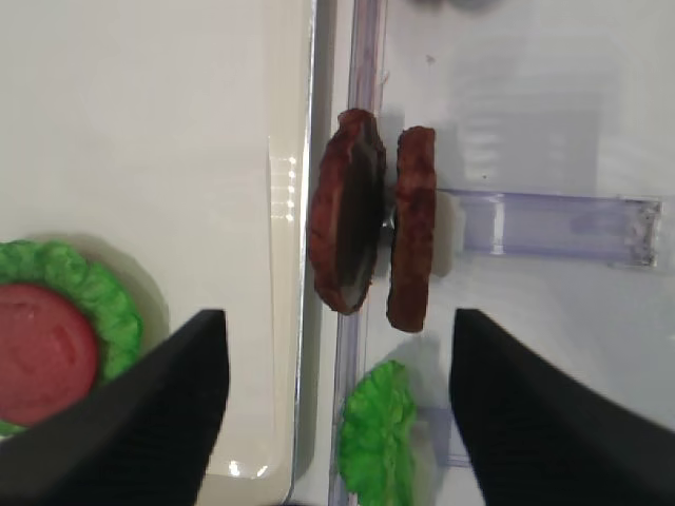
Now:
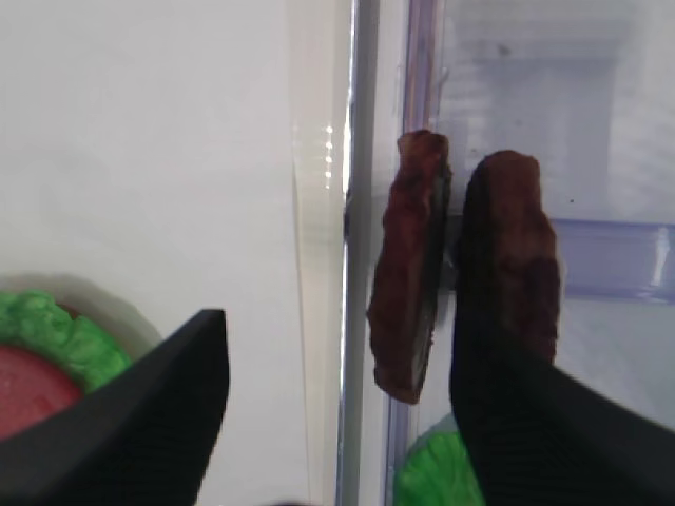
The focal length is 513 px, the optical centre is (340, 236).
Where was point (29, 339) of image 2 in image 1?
[50, 280]
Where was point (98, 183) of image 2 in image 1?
[112, 159]
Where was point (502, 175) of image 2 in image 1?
[408, 139]
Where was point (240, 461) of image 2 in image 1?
hidden
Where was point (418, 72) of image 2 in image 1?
[364, 74]
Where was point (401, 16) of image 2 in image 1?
[351, 32]
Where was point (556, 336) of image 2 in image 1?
[434, 243]
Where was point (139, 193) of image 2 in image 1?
[145, 167]
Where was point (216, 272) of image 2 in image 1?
[204, 232]
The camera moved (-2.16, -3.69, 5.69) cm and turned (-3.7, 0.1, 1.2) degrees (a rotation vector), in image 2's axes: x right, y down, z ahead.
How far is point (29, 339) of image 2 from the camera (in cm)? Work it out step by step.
In image 1: (50, 280)
Lens distortion: small
With the camera's turn undone = (50, 280) rotated by (3.7, -0.1, -1.2) degrees = (51, 253)
Disparity in y = 253 − 339 = -86 px
Pixels from centre = 253 − 236 = 17 px
Depth = (focal length × move down − pixels from centre × move ahead) ÷ disparity = (513 × (-3.69) − 17 × 5.69) ÷ (-86) = (-1892.97 − 96.73) ÷ (-86) = -1989.7 ÷ (-86) = 23.1 cm
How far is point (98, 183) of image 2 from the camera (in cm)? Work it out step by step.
In image 1: (112, 159)
Lens distortion: small
With the camera's turn undone = (112, 159) rotated by (3.7, -0.1, -1.2) degrees = (106, 130)
Disparity in y = 130 − 183 = -53 px
Pixels from centre = 130 − 236 = -106 px
Depth = (focal length × move down − pixels from centre × move ahead) ÷ disparity = (513 × (-3.69) − (-106) × 5.69) ÷ (-53) = (-1892.97 − (-603.14)) ÷ (-53) = -1289.83 ÷ (-53) = 24.3 cm
